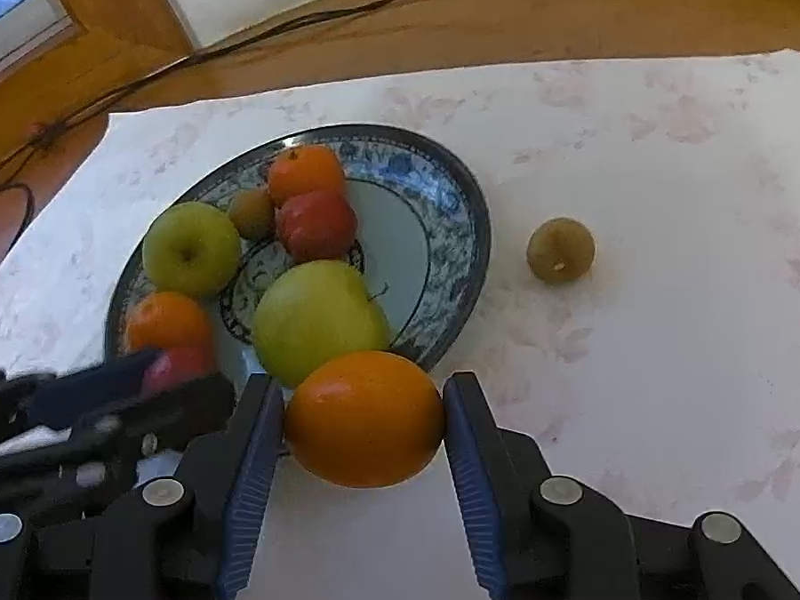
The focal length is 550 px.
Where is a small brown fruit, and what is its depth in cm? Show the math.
Location: (559, 250)
Edge pixels: (561, 218), (561, 284)
Size in pixels = 284 − 218 = 66 px
True size ≈ 2.3 cm
Distance = focal length × true size ÷ size in pixels = 550 × 2.3 ÷ 66 = 19.2 cm
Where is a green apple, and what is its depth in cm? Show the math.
Location: (317, 315)
Edge pixels: (253, 344), (369, 295)
Size in pixels = √((369 − 253)² + (344 − 295)²) = 126 px
True size ≈ 4.1 cm
Distance = focal length × true size ÷ size in pixels = 550 × 4.1 ÷ 126 = 17.9 cm
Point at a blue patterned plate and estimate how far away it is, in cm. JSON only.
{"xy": [426, 238], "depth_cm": 22.5}
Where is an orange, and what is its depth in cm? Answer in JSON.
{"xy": [366, 419], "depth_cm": 10.7}
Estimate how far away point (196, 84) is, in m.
0.46
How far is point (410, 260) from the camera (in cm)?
22.0
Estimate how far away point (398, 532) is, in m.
0.15
